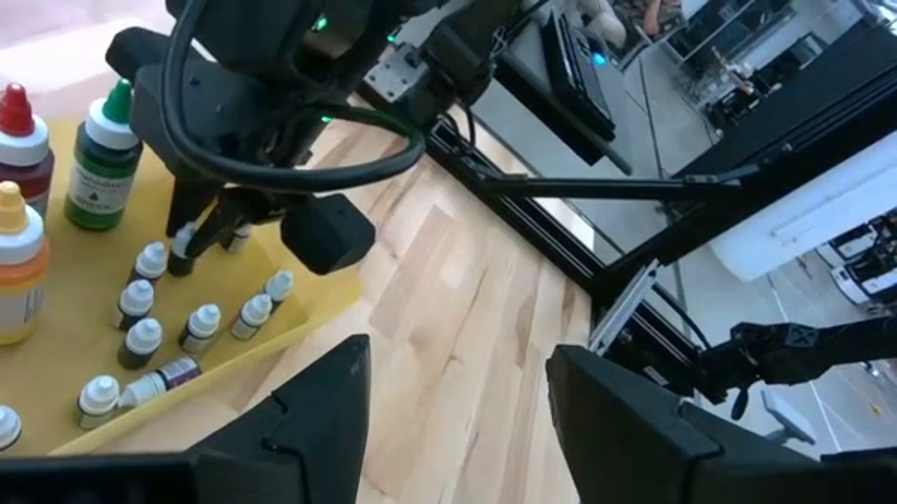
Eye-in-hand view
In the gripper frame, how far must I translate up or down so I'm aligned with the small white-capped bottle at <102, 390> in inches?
down: 3.6 inches
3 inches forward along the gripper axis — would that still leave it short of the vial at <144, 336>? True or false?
true
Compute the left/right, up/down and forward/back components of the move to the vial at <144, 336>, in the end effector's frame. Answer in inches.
left: 6.8 inches, then down: 2.9 inches, then forward: 6.1 inches
